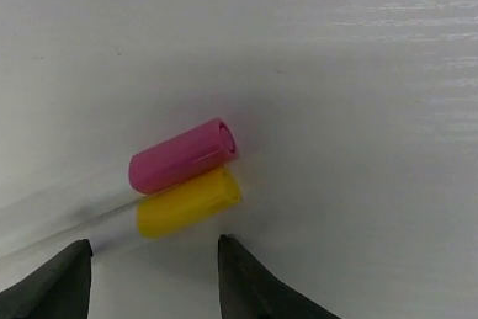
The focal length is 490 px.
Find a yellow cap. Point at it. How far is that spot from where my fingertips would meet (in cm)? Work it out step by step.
Where the fingertips would meet: at (154, 250), depth ≈ 14.9 cm
Yellow cap: at (211, 192), depth ≈ 13.1 cm
Ahead = object depth - fingertip depth = 13.1 - 14.9 = -1.8 cm
Right of the fingertips ≈ 1.6 cm
Down from the fingertips ≈ -1.8 cm
Straight-line distance = √(ahead² + right² + down²) = √((-1.8)² + 1.6² + (-1.8)²) = 3.0 cm
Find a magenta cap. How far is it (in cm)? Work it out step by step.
Location: (206, 147)
Edge pixels: (130, 181), (231, 135)
Size in the image = √((231 - 130)² + (181 - 135)²) = 111 px
Actual size ≈ 3.1 cm
Distance = focal length · actual size / size in the image = 490 · 3.1 / 111 = 13.7 cm
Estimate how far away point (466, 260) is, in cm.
12.4
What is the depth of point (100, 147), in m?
0.151
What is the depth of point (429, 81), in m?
0.114
